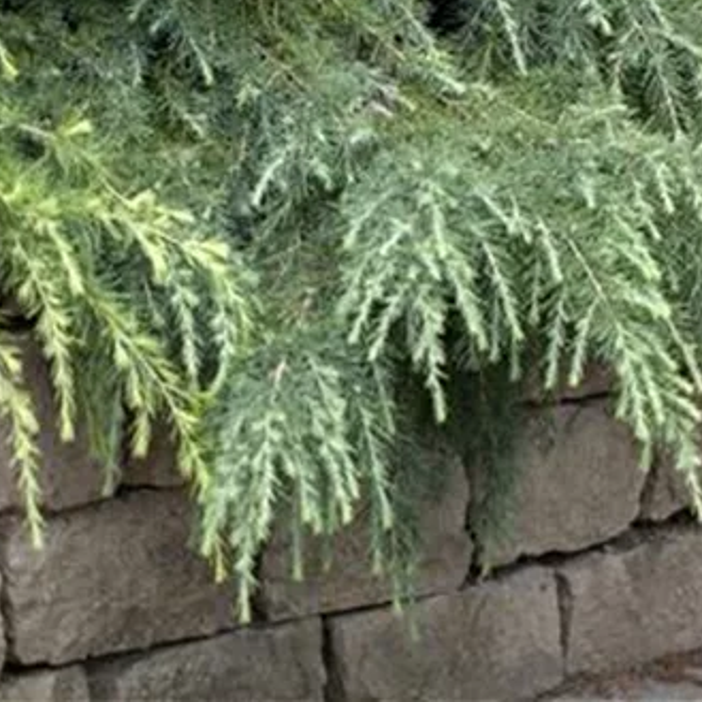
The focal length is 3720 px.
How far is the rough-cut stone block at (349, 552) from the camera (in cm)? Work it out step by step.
Edge pixels: (261, 565), (467, 519)
True span ≈ 29.1 cm
Span in the image = √((467 − 261)² + (565 − 519)²) = 211 px
Depth = focal length × true span ÷ span in the image = 3720 × 29.1 ÷ 211 = 513.0 cm
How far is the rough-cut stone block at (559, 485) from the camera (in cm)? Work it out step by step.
Edge pixels: (472, 512), (646, 473)
True span ≈ 26.1 cm
Span in the image = √((646 − 472)² + (512 − 473)²) = 178 px
Depth = focal length × true span ÷ span in the image = 3720 × 26.1 ÷ 178 = 545.5 cm
